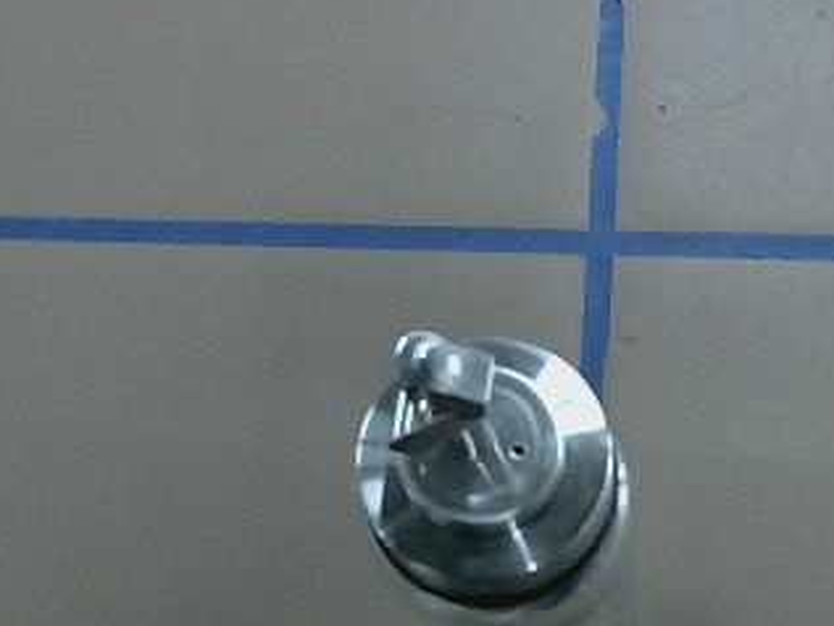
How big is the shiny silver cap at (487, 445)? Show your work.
Real span ~ 5.3 cm
Edge pixels: (473, 604), (497, 340)
Span in the image = sqrt((497 - 473)**2 + (604 - 340)**2) = 265 px
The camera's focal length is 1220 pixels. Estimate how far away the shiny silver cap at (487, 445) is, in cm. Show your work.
Depth = focal length * real span / span in the image = 1220 * 5.3 / 265 = 24.4 cm
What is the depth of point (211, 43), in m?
0.49
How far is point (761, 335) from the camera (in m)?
0.42
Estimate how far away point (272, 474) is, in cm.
41.7
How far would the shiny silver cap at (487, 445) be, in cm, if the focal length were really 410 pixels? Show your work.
Depth = focal length * real span / span in the image = 410 * 5.3 / 265 = 8.2 cm
